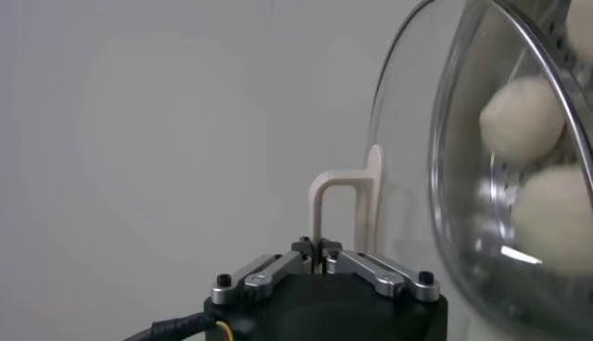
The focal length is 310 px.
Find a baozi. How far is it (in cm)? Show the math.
Pixel: (523, 116)
Edges: (503, 86), (538, 157)
Size in the image = sqrt((538 - 503)**2 + (157 - 86)**2) = 79 px
Physical size ~ 7.1 cm
Depth = focal length * physical size / size in the image = 310 * 7.1 / 79 = 27.9 cm
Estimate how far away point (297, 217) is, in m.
0.598
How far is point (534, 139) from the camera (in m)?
0.262
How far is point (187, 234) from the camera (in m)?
0.614
